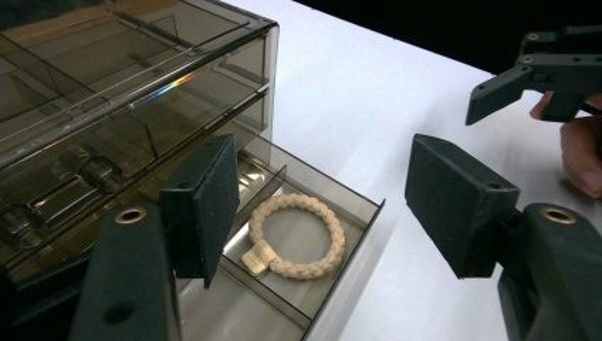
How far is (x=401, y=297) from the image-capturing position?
176 mm

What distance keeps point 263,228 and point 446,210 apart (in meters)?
0.13

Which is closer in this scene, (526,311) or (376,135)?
(526,311)

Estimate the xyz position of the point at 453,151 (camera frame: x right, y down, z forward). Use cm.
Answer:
(4.4, -0.6, 8.9)

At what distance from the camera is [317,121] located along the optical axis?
0.27 metres

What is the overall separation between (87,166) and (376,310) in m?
0.15

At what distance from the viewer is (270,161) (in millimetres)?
211

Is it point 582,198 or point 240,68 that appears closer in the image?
point 240,68

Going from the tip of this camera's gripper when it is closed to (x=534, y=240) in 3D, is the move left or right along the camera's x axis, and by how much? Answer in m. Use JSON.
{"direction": "right", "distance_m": 0.041}

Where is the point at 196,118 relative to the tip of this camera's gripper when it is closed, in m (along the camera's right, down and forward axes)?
(-0.051, -0.019, 0.030)

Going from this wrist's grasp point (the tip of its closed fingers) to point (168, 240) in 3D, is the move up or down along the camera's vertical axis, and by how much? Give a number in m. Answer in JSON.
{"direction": "down", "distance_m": 0.020}

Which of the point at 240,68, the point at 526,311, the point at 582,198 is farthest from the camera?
the point at 582,198

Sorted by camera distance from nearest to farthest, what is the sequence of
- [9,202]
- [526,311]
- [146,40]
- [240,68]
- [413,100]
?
[526,311] → [9,202] → [240,68] → [146,40] → [413,100]

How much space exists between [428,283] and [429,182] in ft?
0.39

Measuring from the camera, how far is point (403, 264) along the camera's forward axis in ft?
0.62

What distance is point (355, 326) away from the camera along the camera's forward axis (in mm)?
162

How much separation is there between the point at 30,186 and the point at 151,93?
4.5cm

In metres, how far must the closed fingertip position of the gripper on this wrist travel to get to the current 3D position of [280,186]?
0.11

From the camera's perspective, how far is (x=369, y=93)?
1.025 feet

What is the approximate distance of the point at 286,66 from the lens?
0.33m

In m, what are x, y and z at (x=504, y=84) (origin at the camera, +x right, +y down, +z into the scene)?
(0.120, -0.051, 0.180)

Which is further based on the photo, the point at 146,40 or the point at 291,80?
the point at 291,80

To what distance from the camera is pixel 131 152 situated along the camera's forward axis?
114mm

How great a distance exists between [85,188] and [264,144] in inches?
4.58

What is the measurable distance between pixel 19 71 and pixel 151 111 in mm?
100

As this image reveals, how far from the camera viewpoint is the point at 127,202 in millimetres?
125

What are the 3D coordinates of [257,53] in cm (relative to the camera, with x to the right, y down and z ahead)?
(-2.1, -5.7, 15.1)
